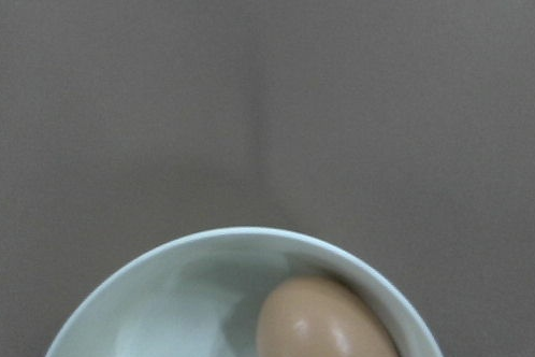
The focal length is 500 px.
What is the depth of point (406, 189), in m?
0.187
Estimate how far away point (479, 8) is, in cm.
19.3
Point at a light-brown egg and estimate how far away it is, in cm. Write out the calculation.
Location: (331, 345)
Endpoints: (257, 340), (391, 340)
Size in pixels = 391 - 257 = 134 px
Real size ≈ 4.1 cm
Depth = focal length × real size / size in pixels = 500 × 4.1 / 134 = 15.3 cm
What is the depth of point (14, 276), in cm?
18.2
